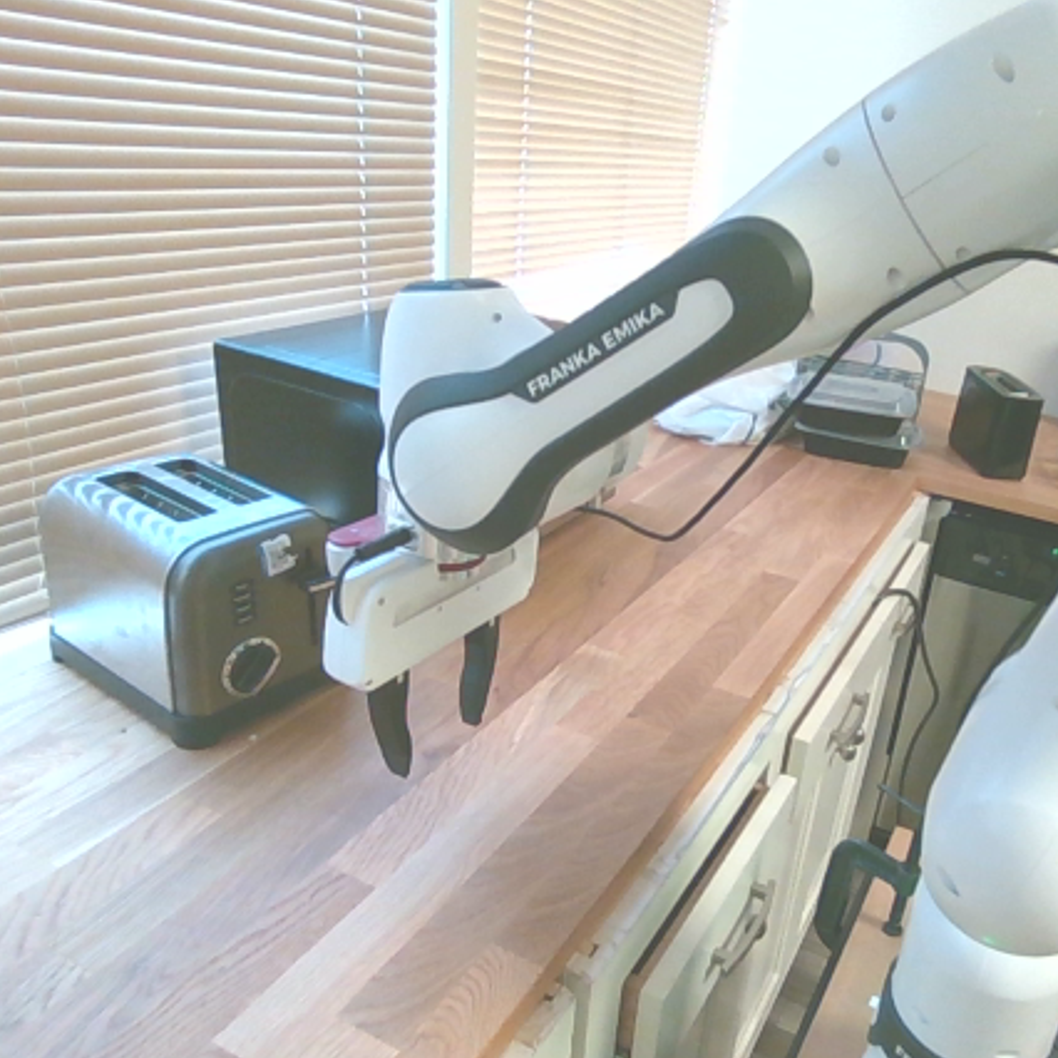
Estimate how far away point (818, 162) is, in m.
0.469
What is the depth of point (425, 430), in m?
0.521
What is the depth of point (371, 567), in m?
0.637
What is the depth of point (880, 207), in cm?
45.6
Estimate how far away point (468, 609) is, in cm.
72.5
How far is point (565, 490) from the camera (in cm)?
55.6
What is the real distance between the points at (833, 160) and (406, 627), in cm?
39.7
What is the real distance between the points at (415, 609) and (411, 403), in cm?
18.3
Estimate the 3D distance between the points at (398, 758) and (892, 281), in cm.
47.8
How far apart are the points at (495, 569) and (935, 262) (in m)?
0.408
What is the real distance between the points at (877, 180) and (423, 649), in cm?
42.7
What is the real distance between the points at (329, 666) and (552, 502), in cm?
21.1
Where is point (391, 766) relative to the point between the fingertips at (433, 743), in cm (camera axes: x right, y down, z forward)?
-2.1, 0.9, -4.2
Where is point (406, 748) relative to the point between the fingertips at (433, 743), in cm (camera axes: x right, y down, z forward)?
-0.7, -0.5, -5.2
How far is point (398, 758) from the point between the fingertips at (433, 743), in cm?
5.3
